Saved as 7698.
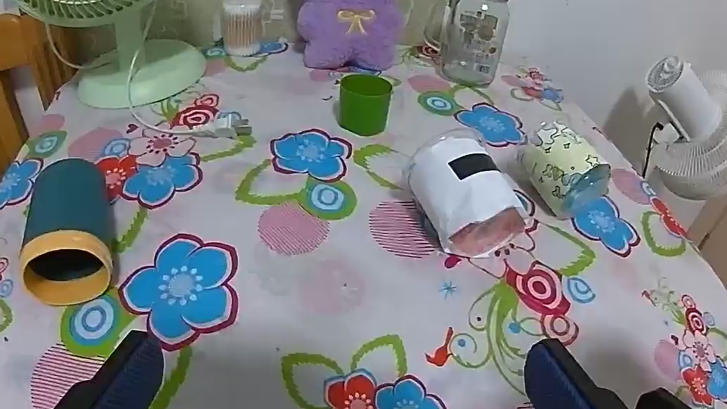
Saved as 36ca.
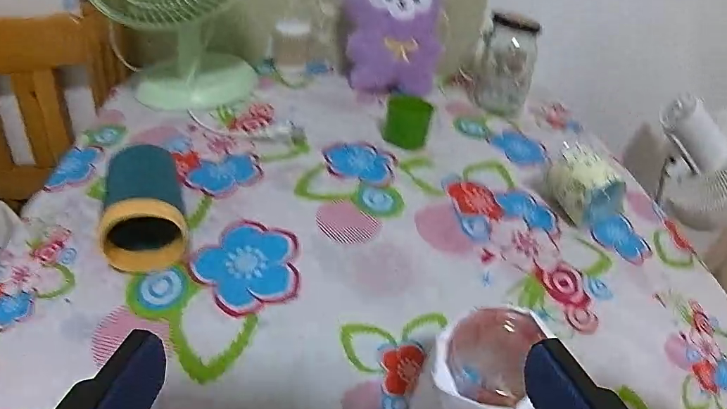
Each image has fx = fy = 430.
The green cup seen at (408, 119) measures 49 mm across.
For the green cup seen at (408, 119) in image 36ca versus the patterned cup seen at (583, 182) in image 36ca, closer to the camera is the patterned cup.
